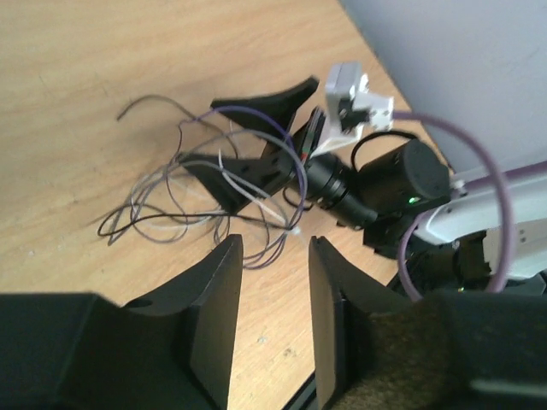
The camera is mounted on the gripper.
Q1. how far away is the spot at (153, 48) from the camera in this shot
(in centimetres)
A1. Its depth is about 46.8 centimetres.

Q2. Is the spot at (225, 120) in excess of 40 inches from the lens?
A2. no

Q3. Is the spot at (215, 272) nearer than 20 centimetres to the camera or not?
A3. yes

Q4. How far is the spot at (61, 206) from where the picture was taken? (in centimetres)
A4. Approximately 36.0 centimetres.

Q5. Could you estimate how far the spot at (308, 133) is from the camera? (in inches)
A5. The spot at (308, 133) sits about 11.9 inches away.

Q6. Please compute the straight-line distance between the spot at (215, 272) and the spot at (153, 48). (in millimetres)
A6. About 468 millimetres, straight-line.

